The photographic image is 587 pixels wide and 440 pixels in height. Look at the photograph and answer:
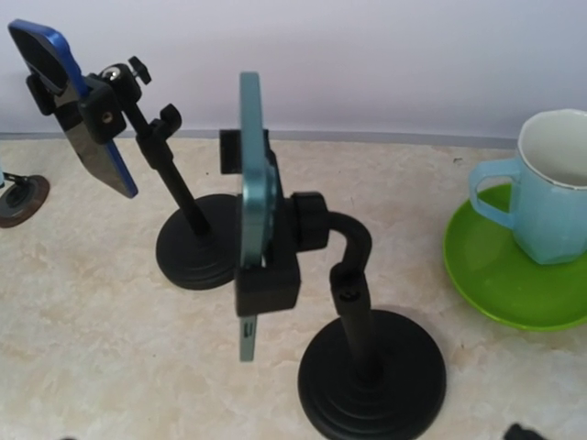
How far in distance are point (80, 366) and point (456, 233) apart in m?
0.369

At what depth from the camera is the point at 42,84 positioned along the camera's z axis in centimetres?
30.6

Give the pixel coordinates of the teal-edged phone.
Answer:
(249, 156)

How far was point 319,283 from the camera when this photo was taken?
1.360 feet

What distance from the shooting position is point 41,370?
418mm

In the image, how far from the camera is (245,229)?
0.502 ft

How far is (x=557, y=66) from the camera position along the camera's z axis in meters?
0.407

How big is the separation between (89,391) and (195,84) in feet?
1.233

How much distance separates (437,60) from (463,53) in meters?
0.028

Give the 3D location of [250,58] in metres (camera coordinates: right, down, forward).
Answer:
(-0.043, -0.184, 0.513)

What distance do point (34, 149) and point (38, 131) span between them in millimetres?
78

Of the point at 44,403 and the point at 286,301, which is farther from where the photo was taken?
the point at 44,403

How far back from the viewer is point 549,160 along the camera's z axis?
339 millimetres

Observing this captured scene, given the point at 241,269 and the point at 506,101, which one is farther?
the point at 506,101

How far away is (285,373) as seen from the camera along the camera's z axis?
14.44 inches

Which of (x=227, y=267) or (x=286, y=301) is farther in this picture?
(x=227, y=267)

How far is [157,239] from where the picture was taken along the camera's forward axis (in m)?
0.476

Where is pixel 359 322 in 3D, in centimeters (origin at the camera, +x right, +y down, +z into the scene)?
(3.9, 5.6, 25.1)
